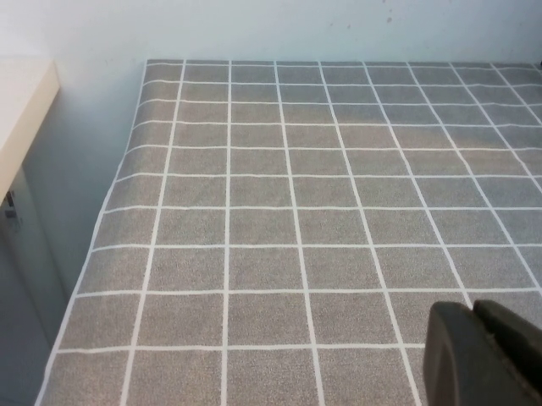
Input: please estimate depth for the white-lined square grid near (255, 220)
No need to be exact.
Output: around 375 millimeters
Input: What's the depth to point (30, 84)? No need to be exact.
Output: around 520 millimeters
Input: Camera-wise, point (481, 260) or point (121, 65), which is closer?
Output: point (481, 260)
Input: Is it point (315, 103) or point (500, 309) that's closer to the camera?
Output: point (500, 309)
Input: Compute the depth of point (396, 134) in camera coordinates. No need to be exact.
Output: around 478 millimeters
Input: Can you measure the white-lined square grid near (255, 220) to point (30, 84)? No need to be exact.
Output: around 304 millimeters
